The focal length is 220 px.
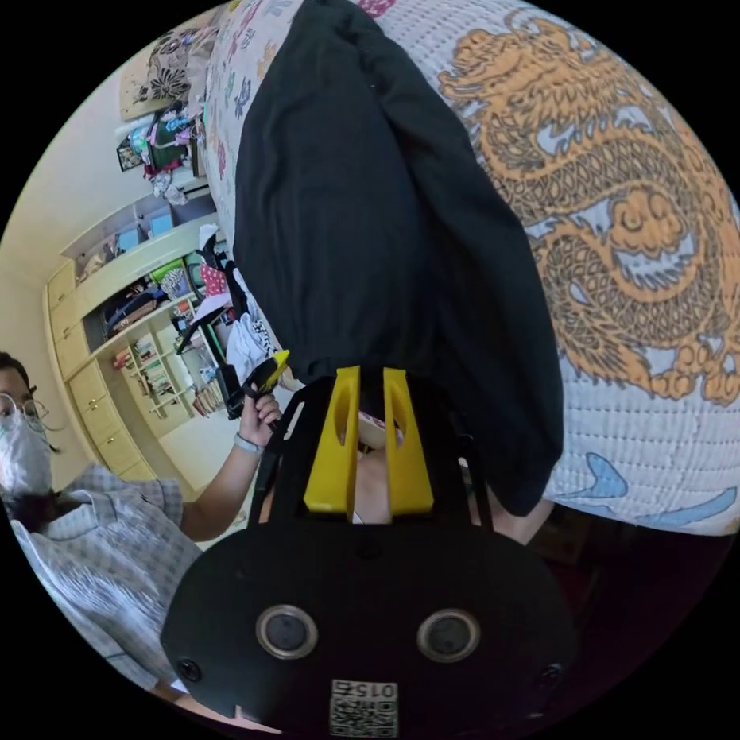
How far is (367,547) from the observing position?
0.044 meters

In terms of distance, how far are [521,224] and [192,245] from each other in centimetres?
259.5

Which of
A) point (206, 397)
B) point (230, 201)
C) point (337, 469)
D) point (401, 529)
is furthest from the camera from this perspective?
point (206, 397)

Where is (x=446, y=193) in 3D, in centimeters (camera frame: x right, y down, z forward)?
(2.7, -6.3, 6.3)

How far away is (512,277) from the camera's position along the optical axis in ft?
0.202

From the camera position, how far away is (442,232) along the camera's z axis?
0.254 feet

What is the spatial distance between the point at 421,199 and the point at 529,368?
0.079 m

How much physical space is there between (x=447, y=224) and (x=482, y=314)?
0.121ft

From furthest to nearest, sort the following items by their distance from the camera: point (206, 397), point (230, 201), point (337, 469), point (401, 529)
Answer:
1. point (206, 397)
2. point (230, 201)
3. point (337, 469)
4. point (401, 529)

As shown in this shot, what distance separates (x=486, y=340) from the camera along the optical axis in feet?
0.278

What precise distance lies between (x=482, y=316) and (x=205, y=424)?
9.668ft

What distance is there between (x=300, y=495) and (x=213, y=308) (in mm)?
1336

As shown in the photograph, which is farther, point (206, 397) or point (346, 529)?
point (206, 397)

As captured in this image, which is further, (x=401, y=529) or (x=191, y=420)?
(x=191, y=420)

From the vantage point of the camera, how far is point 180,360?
1974 mm

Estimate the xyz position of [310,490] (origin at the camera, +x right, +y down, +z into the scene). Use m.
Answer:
(-0.018, 0.036, 0.061)

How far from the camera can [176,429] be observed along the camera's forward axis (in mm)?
2005

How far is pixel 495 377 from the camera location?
0.086 m

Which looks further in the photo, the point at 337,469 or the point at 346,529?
the point at 337,469

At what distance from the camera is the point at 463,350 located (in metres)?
0.098

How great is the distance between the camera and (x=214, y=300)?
3.400 feet

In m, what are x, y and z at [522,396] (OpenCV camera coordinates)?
(0.060, 0.010, 0.076)
